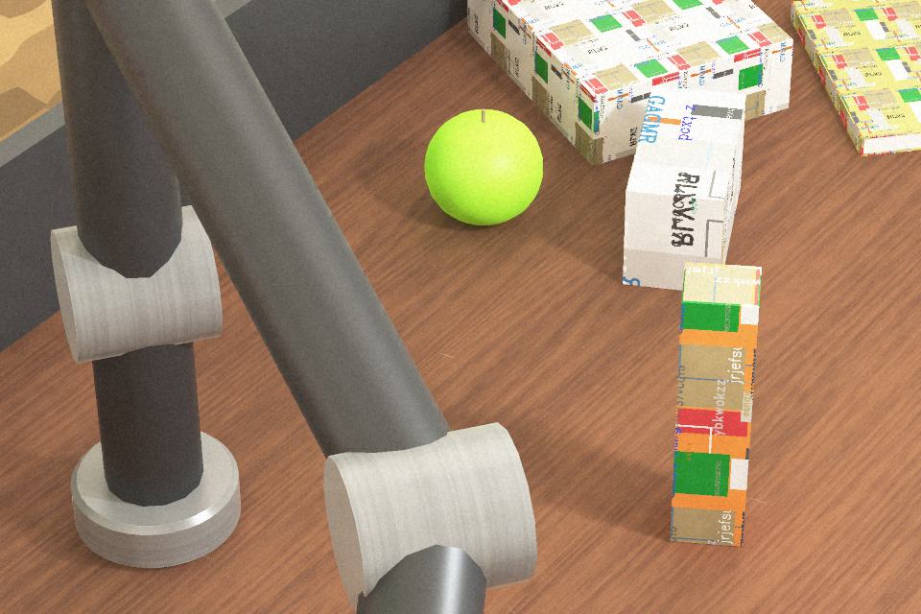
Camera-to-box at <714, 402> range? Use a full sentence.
Seen from the camera, the box at <714, 402> lies at a depth of 5.7 feet.
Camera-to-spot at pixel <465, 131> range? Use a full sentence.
Seen from the camera, the spot at pixel <465, 131> lies at a depth of 6.7 feet.
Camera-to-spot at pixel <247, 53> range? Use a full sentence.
Seen from the camera, the spot at pixel <247, 53> lies at a depth of 6.8 feet.
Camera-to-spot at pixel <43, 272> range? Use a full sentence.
Seen from the camera, the spot at pixel <43, 272> lies at a depth of 6.5 feet.
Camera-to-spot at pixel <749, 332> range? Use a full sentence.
Seen from the camera, the spot at pixel <749, 332> lies at a depth of 5.6 feet.
